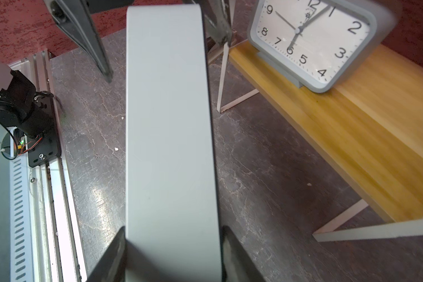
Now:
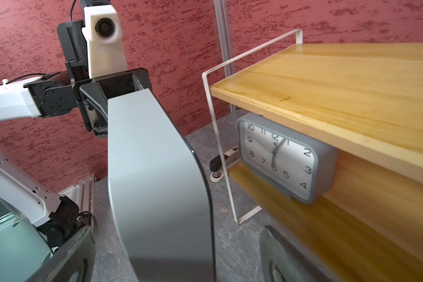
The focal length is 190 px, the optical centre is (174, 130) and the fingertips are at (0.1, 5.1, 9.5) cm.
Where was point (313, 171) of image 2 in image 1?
[353, 53]
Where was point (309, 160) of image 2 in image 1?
[351, 39]
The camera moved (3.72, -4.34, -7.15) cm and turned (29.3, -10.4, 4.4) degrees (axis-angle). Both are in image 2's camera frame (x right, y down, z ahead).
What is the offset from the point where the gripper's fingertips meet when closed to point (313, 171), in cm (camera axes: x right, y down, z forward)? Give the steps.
Match in image 1: (353, 53)
Lens distortion: small
With the camera's turn undone = (353, 53) rotated by (-29.3, 10.4, -4.4) degrees = (404, 133)
Parallax in x = 404 - 313 = 91 px
Pixels from centre = 404 - 174 = 230 px
Depth = (focal length · move right - pixels from centre · move ahead) / parallax = (190 · 3.72 - 230 · (-7.15)) / 91 = (706.8 - (-1644.5)) / 91 = 2351.3 / 91 = 25.8 cm
Right of the camera ≈ 19.0 cm
Down from the camera ≈ 5.3 cm
Offset = (right, down, depth) - fingertips = (19.0, 5.3, 25.8) - (0.1, 5.1, 9.5) = (18.9, 0.2, 16.3) cm
Between the fingers? no
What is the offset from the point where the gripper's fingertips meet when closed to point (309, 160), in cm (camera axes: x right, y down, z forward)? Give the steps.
Match in image 1: (351, 39)
Lens distortion: small
With the camera's turn undone = (351, 39) rotated by (-29.3, 10.4, -4.4) degrees = (393, 121)
Parallax in x = 393 - 309 = 84 px
Pixels from centre = 393 - 174 = 219 px
Depth = (focal length · move right - pixels from centre · move ahead) / parallax = (190 · 3.72 - 219 · (-7.15)) / 84 = (706.8 - (-1565.85)) / 84 = 2272.65 / 84 = 27.1 cm
Right of the camera ≈ 19.3 cm
Down from the camera ≈ 4.1 cm
Offset = (right, down, depth) - fingertips = (19.3, 4.1, 27.1) - (0.1, 5.1, 9.5) = (19.2, -1.0, 17.6) cm
Between the fingers? no
